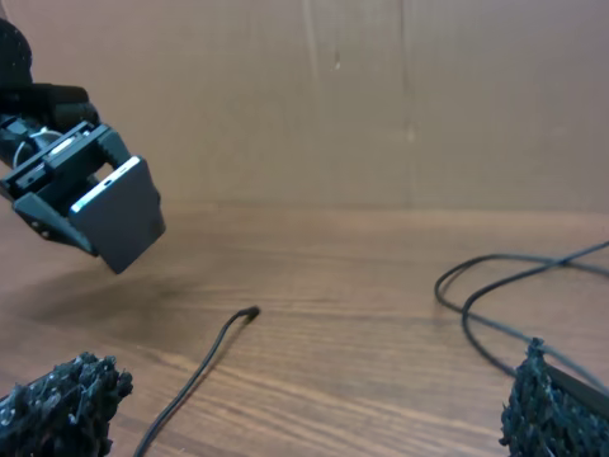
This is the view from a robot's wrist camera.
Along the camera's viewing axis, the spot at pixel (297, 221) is 26.3 inches out.
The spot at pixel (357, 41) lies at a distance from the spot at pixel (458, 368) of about 17.9 inches.
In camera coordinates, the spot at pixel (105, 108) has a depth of 33.2 inches.
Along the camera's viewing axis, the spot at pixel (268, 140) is 27.9 inches out.
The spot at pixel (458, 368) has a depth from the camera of 13.2 inches.
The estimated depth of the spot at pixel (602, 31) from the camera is 17.9 inches.
